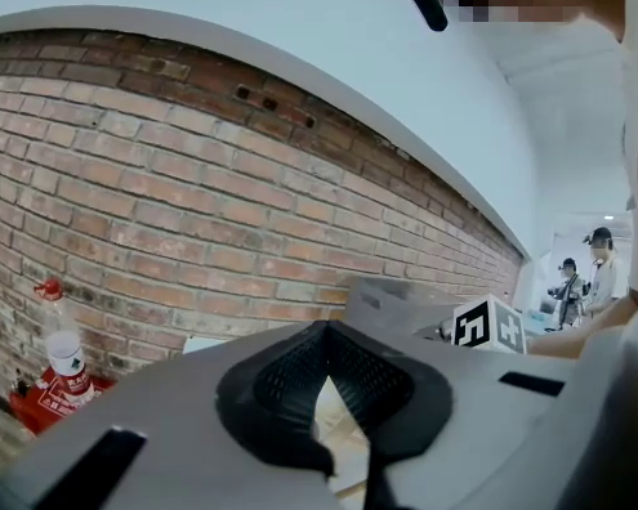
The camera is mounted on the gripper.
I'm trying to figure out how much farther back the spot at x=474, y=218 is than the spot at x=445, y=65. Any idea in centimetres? 48.5 cm
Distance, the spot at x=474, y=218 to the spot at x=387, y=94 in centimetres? 96.3 cm
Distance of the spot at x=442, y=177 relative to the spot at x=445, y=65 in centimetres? 47.9 cm
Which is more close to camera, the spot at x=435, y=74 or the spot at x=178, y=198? the spot at x=178, y=198
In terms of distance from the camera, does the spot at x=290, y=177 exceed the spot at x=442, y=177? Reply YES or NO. NO
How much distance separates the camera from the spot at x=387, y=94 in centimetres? 38.9 cm
